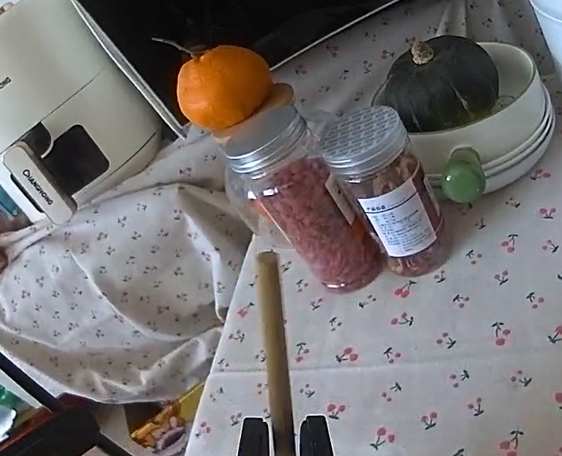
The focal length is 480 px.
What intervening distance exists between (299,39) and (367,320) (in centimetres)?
31.6

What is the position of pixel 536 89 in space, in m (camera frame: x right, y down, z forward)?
(0.195, -0.116, 0.325)

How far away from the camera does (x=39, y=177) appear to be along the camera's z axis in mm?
507

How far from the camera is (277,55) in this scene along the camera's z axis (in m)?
0.499

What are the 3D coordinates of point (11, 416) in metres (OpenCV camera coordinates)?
(-0.490, 0.319, 0.712)

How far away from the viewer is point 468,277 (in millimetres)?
324

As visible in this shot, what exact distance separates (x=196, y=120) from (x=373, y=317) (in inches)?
8.70

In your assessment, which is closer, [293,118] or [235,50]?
[293,118]

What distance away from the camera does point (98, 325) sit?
0.617 m

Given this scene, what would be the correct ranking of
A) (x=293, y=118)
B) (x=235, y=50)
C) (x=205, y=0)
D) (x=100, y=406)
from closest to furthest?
(x=293, y=118) → (x=235, y=50) → (x=205, y=0) → (x=100, y=406)

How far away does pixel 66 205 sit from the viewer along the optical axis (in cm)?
53.2

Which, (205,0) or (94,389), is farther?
(94,389)

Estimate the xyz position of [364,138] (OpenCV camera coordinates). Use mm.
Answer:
(53, -58, 299)

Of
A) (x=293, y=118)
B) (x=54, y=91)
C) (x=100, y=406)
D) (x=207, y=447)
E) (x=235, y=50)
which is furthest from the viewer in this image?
(x=100, y=406)

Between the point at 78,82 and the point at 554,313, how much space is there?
1.833 feet

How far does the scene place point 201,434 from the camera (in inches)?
13.62

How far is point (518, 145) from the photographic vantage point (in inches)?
12.96

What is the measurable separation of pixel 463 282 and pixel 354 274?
0.282ft

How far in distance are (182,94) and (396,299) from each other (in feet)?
0.806

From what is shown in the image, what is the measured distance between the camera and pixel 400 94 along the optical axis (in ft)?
1.219

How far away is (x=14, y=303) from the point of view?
1.997ft

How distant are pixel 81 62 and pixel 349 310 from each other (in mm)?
450

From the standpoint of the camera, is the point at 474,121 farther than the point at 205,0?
No
